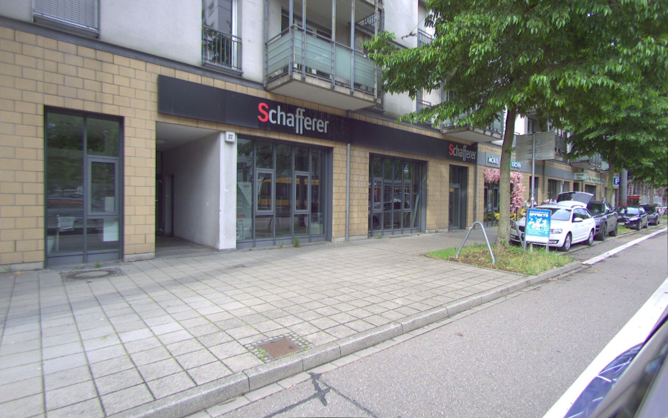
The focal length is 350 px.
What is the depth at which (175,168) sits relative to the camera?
11.6m

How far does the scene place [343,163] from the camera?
11.3 meters

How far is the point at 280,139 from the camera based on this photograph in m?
10.1

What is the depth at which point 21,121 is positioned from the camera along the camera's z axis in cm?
621

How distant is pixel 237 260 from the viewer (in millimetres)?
7666

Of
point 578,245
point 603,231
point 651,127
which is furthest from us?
point 651,127

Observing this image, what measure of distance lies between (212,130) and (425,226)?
963 centimetres

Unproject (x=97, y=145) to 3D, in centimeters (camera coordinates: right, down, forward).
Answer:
(-759, -188, 1131)

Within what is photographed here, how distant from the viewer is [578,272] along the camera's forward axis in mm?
7825

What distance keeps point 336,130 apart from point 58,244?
7.48m

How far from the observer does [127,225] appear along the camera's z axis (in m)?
7.35

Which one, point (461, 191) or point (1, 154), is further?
point (461, 191)

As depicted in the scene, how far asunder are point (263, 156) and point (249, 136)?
33.0ft

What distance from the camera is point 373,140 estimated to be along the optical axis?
39.2 ft

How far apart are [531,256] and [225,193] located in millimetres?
7799

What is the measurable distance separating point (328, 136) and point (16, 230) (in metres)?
7.62

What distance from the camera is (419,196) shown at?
1485cm

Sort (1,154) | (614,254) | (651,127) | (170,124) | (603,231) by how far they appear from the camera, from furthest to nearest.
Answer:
(651,127) > (603,231) > (614,254) > (170,124) > (1,154)

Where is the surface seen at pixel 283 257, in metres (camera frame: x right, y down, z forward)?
(-1.08, 1.19, 8.19)

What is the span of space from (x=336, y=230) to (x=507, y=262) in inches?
198

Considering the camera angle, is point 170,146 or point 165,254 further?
point 170,146

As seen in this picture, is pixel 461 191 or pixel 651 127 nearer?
pixel 461 191

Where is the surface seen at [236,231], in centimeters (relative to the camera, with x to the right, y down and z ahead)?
(-286, 77, 1056)
